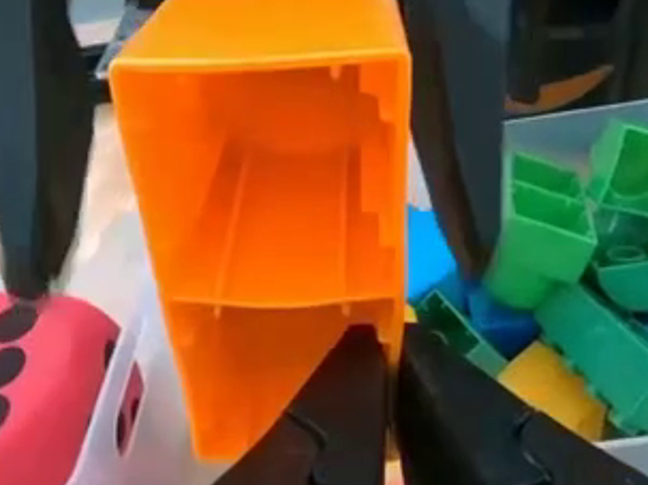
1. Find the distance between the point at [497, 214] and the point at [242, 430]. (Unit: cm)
5.5
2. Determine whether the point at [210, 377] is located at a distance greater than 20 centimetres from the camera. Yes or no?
No.
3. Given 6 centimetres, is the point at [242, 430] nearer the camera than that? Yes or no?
No.
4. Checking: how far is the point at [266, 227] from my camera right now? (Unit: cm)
11.3
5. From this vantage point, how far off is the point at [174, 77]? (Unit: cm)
9.4
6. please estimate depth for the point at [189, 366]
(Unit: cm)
10.5
